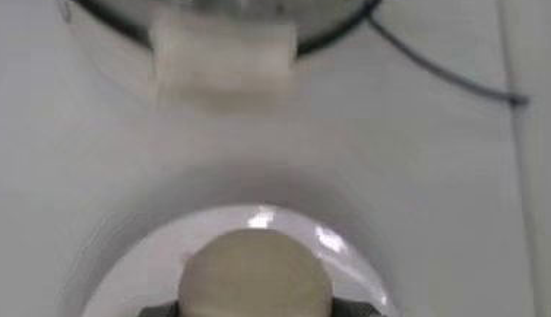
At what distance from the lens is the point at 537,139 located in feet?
1.86

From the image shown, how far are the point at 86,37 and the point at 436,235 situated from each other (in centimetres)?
40.9

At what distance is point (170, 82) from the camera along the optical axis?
27.9 centimetres

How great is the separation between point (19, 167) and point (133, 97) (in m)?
0.12

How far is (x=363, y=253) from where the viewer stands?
49.2 centimetres

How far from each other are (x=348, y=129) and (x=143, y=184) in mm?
220

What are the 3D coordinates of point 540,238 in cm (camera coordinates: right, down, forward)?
(28.8, 8.9, 53.6)

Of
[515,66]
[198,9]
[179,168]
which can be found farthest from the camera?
[515,66]

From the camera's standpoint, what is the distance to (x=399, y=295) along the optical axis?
491 millimetres

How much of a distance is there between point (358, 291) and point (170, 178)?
0.21 m

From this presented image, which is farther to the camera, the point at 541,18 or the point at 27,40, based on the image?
the point at 541,18

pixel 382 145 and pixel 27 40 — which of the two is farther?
pixel 382 145

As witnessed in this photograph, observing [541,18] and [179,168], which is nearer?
[179,168]

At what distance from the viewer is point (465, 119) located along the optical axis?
0.56 meters

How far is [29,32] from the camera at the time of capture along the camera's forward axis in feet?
1.51

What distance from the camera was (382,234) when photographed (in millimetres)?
502

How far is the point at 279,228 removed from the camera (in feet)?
1.48

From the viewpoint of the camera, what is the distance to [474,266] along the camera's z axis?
0.52 metres

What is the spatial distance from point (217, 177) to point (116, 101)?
122mm

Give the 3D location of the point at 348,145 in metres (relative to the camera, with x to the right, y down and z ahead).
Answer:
(0.076, -0.013, 0.516)

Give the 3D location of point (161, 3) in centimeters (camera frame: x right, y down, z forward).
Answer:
(-6.3, -8.4, 26.9)

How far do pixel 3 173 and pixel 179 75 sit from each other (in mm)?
249

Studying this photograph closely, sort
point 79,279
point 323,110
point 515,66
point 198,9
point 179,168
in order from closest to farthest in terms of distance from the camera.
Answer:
point 198,9 → point 79,279 → point 179,168 → point 323,110 → point 515,66
